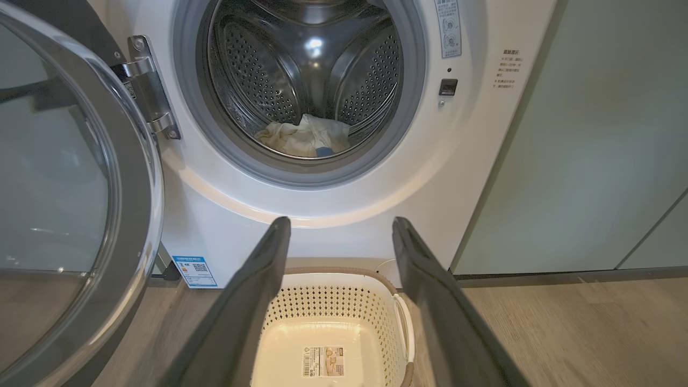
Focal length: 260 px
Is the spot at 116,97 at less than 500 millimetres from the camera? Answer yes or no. yes
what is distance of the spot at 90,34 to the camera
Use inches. 9.6
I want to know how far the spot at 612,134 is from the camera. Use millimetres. 380
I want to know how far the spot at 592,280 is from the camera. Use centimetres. 67.4
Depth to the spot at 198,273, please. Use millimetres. 577
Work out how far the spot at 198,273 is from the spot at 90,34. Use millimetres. 484
